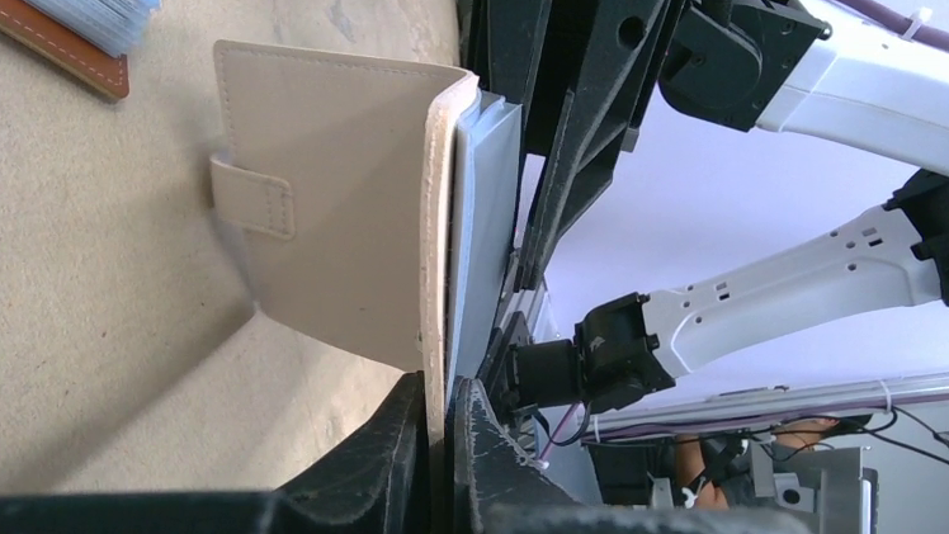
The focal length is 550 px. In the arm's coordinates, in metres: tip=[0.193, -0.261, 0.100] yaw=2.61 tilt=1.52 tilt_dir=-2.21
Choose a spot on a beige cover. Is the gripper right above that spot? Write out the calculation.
Beige cover: pixel (334, 166)
Going straight down, the gripper lands at: (178, 435)
Offset right in the picture ≈ -0.031 m, after correcting for the viewing angle (in raw pixels, the point is right of the landing spot)
Offset up in the picture ≈ 0.065 m
Picture right, in the arm's axes = (cos(yaw), sin(yaw)) = (cos(2.61), sin(2.61)) = (-0.862, 0.507)
Picture up, in the arm's axes = (-sin(yaw), cos(yaw)) = (-0.507, -0.862)
Move = offset right × picture right + offset up × picture up = -0.031 × (-0.862, 0.507) + 0.065 × (-0.507, -0.862) = (-0.006, -0.072) m
New position = tip + move = (0.193, -0.261) + (-0.006, -0.072) = (0.187, -0.333) m
Distance to move = √((-0.006)² + (-0.072)²) = 0.072 m
Lined up (within 0.02 m)? 0.072 ≥ 0.02, so no
